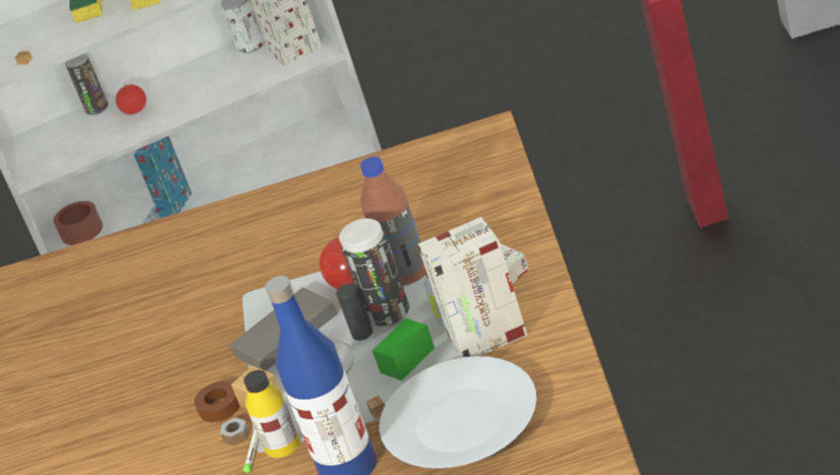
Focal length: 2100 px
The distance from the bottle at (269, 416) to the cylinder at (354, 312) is 0.2 m.
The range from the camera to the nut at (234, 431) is 2.7 m.
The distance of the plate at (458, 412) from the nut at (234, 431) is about 0.3 m.
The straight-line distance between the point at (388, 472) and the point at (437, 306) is 0.3 m.
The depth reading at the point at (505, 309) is 2.7 m.
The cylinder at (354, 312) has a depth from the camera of 2.8 m.
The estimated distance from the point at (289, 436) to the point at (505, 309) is 0.3 m.
